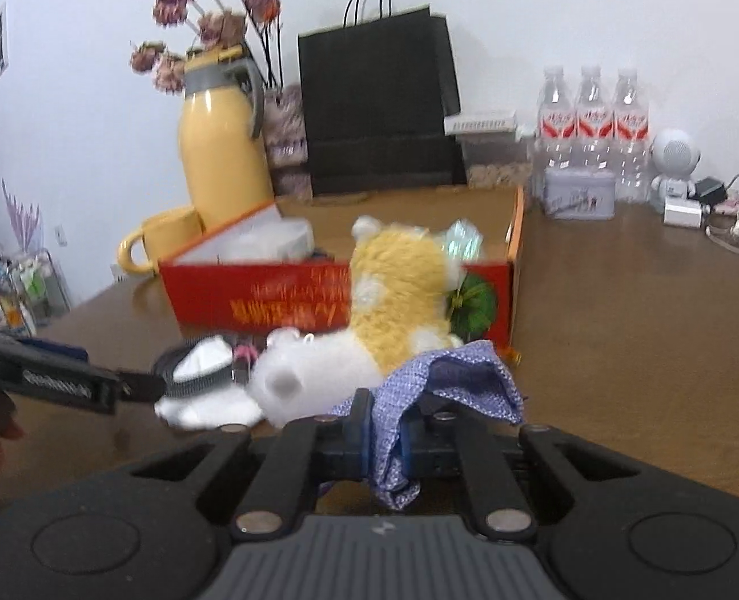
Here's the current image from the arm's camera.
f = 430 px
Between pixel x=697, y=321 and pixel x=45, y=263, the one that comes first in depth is pixel x=697, y=321.
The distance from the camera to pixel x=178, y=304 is 15.8 inches.
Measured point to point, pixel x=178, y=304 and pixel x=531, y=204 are 19.9 inches apart.
